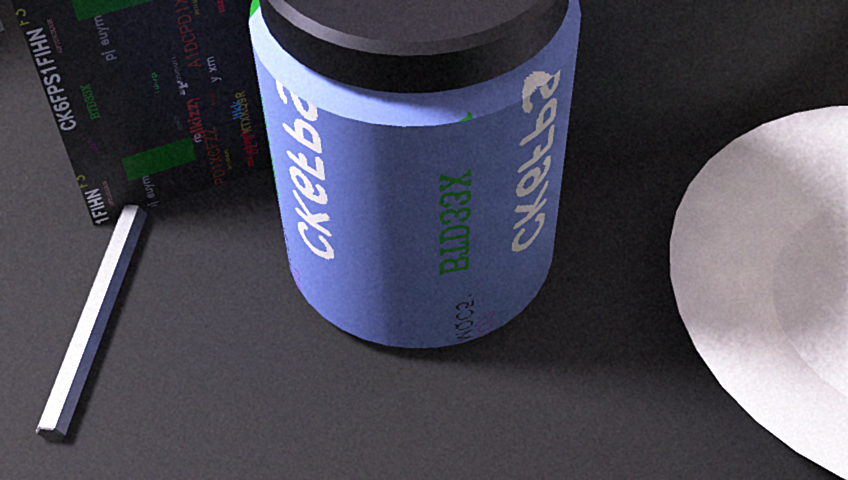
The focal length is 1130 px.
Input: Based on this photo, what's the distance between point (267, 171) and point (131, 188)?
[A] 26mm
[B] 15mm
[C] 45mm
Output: C
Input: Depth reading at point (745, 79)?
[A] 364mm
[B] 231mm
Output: A
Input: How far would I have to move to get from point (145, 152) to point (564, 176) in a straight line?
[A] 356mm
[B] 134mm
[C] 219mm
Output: B
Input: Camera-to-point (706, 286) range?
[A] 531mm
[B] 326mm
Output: B
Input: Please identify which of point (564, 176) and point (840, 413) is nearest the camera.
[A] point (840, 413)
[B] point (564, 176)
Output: A
